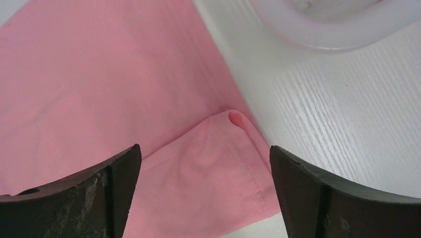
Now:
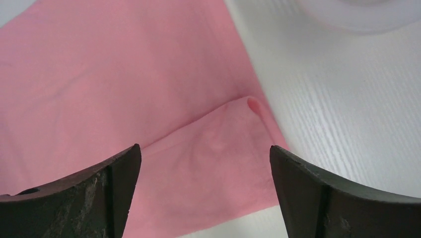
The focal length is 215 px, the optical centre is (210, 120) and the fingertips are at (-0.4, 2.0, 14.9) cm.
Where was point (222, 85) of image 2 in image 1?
[202, 99]
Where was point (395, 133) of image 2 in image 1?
[382, 136]
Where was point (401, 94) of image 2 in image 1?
[384, 97]
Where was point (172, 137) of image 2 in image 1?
[157, 155]
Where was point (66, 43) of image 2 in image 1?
[40, 65]
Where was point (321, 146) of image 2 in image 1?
[309, 153]
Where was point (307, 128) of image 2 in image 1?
[293, 137]
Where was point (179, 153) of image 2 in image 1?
[166, 171]
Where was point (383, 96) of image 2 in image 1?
[366, 100]
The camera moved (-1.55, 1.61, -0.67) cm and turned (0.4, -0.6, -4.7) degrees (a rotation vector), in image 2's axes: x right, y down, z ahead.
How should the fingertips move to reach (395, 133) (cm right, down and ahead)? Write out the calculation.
Match in image 1: (382, 136)
Lens distortion: small
Corrected for the turn = (382, 136) rotated by (-0.4, 0.6, 4.7) degrees = (384, 152)
Disparity in y = 152 − 133 = 19 px
Pixels from centre = 152 − 120 = 32 px
Depth = (focal length × move down − pixels from centre × move ahead) / disparity = (215 × 1.61 − 32 × (-0.67)) / 19 = (346.15 − (-21.44)) / 19 = 367.59 / 19 = 19.3 cm
Right of the camera ≈ 16.9 cm
Down from the camera ≈ 1.2 cm
Offset = (right, down, depth) − fingertips = (16.9, 1.2, 19.3) − (-0.4, 2.0, 14.9) = (17.3, -0.8, 4.4) cm
Between the fingers? no
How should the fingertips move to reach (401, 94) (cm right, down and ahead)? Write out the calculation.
Match in image 1: (384, 97)
Lens distortion: small
Corrected for the turn = (384, 97) rotated by (-0.4, 0.6, 4.7) degrees = (389, 113)
Disparity in y = 113 − 94 = 19 px
Pixels from centre = 113 − 120 = -7 px
Depth = (focal length × move down − pixels from centre × move ahead) / disparity = (215 × 1.61 − (-7) × (-0.67)) / 19 = (346.15 − 4.69) / 19 = 341.46 / 19 = 18.0 cm
Right of the camera ≈ 16.2 cm
Down from the camera ≈ -2.2 cm
Offset = (right, down, depth) − fingertips = (16.2, -2.2, 18.0) − (-0.4, 2.0, 14.9) = (16.6, -4.2, 3.1) cm
Between the fingers? no
